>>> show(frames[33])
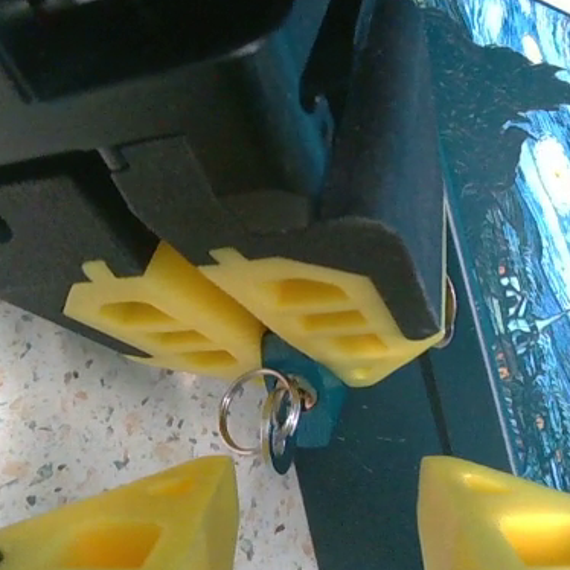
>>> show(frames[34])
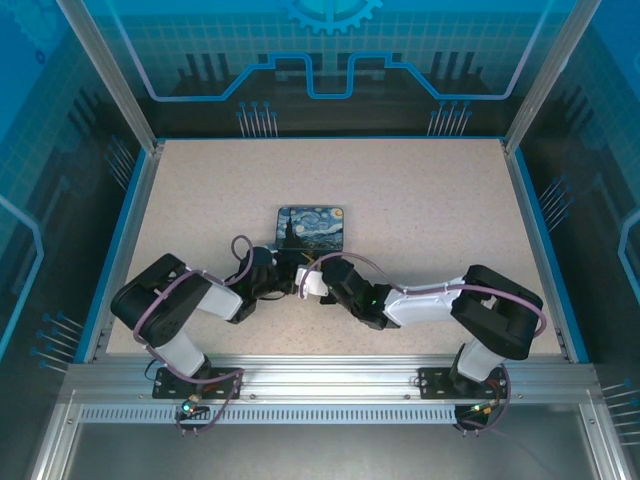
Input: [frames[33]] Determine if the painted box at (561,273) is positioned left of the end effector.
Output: No.
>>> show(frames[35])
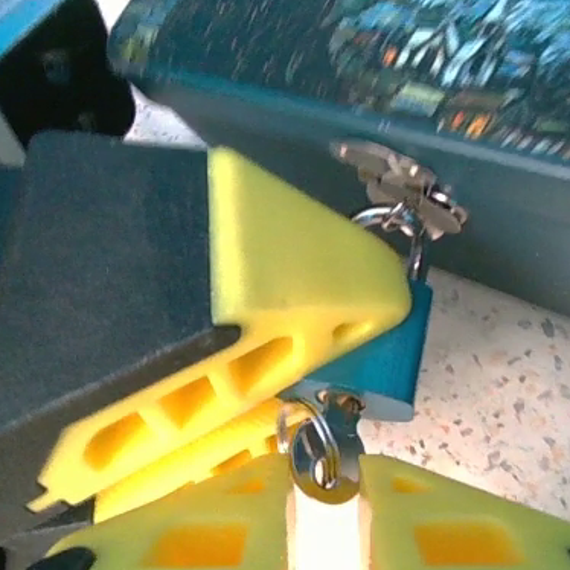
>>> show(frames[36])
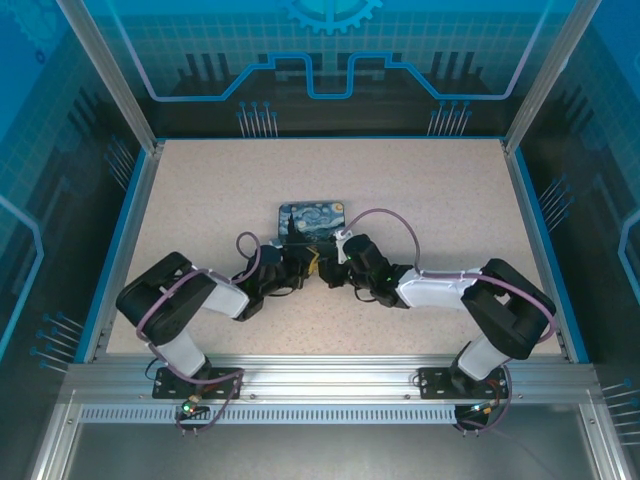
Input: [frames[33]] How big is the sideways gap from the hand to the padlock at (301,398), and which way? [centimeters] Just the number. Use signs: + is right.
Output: -0.5
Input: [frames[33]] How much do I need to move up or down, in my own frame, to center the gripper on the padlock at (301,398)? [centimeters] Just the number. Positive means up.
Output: 0.3
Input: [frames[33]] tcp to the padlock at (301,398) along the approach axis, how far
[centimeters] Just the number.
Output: 1.7
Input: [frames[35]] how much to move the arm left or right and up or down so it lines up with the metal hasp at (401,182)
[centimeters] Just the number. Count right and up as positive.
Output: [1.4, 3.6]
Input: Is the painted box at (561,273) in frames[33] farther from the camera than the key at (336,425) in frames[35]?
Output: Yes.
